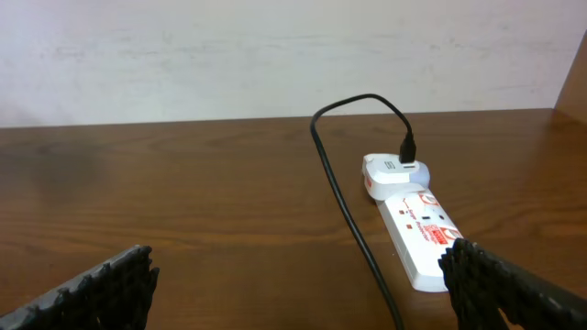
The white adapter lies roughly 25 centimetres from the fingertips.
